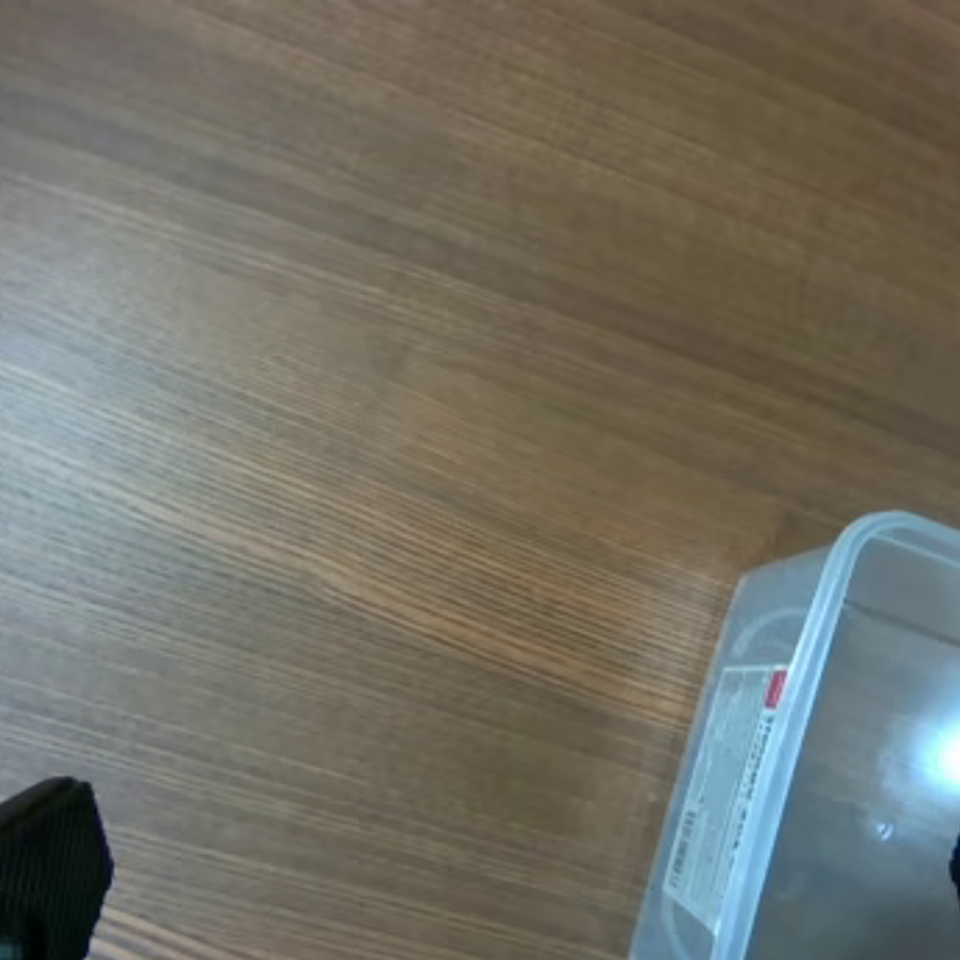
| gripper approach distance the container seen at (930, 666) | 9.2 inches |
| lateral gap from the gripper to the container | 6.4 inches right |
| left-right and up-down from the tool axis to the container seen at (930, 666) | 6.4 inches right; 5.9 inches down |
